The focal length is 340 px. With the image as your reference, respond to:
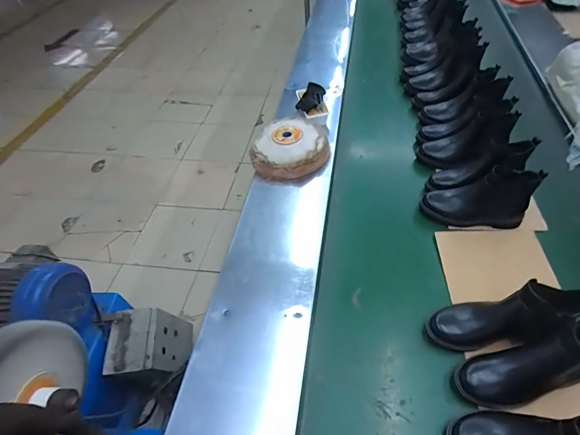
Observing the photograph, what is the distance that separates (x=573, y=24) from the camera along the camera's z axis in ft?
4.769

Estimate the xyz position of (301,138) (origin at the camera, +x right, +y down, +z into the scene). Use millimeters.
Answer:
(39, -236, 1020)

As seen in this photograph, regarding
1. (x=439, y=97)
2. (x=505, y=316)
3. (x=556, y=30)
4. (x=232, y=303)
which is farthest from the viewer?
(x=556, y=30)

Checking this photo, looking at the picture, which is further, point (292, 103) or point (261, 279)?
point (292, 103)

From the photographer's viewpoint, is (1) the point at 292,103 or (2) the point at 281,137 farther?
(1) the point at 292,103

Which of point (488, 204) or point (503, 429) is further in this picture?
point (488, 204)

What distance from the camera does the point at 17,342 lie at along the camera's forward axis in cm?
60.0

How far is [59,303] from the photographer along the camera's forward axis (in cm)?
99.0

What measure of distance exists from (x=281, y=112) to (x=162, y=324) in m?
0.855

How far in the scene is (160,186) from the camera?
206.2 centimetres

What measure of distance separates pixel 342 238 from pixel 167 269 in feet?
3.808

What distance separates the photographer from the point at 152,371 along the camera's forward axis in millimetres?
1135

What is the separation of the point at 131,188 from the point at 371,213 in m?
1.645

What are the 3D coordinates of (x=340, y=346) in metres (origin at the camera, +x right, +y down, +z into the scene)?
(0.106, 0.265, 0.690)

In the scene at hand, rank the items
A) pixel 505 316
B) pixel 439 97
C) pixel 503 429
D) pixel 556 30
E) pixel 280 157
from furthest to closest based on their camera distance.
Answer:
pixel 556 30 > pixel 439 97 > pixel 280 157 > pixel 505 316 > pixel 503 429

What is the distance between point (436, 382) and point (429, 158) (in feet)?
2.087

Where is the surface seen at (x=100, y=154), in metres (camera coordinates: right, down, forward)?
(-1.218, -0.408, 2.303)

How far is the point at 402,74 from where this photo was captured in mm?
1267

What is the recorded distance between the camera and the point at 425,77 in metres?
1.202

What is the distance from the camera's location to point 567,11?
1.528 metres

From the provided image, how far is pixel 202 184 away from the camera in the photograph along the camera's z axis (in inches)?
82.85

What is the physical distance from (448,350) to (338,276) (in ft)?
0.900

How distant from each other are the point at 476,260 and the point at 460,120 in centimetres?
45.0
